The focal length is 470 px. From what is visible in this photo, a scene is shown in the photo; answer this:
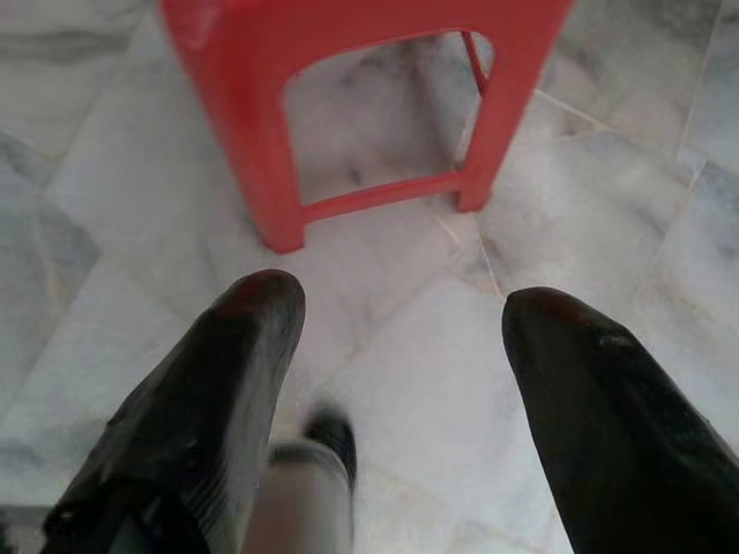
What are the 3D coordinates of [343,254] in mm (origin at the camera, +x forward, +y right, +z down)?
(666, -39, -20)

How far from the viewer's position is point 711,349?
2.103 ft

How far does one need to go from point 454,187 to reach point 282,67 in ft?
1.058

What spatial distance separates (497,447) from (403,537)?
167 mm

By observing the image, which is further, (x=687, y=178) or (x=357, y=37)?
(x=687, y=178)

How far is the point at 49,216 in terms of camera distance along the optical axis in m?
0.687

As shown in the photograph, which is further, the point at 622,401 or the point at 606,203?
the point at 606,203

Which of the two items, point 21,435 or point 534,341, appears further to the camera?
point 21,435

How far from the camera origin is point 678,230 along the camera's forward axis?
68.0 cm

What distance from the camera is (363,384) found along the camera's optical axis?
638 millimetres

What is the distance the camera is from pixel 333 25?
0.273 meters

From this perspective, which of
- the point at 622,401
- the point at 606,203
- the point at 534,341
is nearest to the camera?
the point at 622,401

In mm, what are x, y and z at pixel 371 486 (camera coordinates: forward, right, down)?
(602, 1, 286)

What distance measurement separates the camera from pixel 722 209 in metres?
0.688

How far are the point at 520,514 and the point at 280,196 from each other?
501mm

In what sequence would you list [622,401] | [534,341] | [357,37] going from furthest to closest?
[357,37] > [534,341] > [622,401]

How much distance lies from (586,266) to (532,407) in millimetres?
642

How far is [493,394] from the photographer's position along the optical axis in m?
0.624

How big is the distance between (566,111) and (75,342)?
79.5cm

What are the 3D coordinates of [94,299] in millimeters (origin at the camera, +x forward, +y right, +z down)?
(651, -391, 45)

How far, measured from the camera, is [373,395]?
635mm

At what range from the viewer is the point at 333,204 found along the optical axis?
0.553 metres

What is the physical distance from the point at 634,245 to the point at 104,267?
769 millimetres
